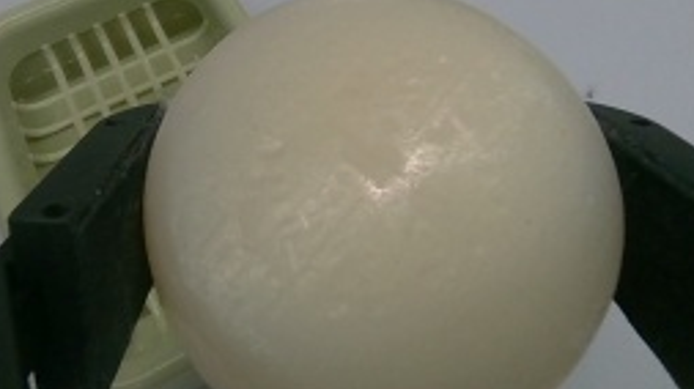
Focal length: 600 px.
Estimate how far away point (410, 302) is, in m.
0.065
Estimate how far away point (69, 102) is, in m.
0.187
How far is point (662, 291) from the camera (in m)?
0.077
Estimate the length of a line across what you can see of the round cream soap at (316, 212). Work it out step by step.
Physical size ≈ 6.1 cm
Edges: (146, 212), (621, 212)
Apparent size = 621 − 146 = 475 px
